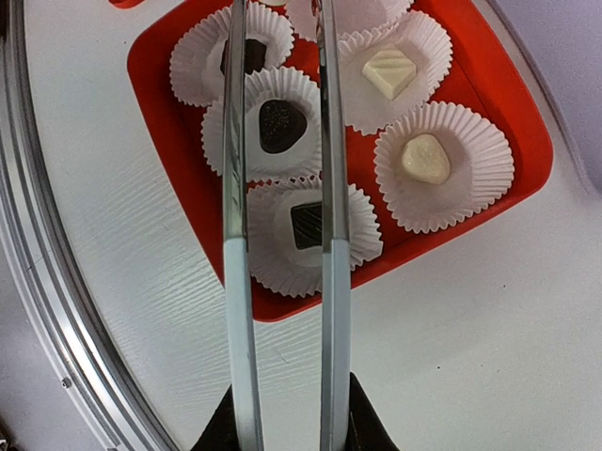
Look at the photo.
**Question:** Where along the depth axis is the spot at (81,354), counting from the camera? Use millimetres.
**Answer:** 244 mm

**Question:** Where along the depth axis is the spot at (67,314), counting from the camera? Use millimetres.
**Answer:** 243 mm

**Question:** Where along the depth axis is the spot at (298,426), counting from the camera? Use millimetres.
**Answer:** 222 mm

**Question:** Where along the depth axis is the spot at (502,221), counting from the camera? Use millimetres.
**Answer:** 182 mm

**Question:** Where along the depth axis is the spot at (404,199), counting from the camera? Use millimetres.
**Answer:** 178 mm

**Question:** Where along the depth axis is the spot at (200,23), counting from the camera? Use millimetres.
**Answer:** 173 mm

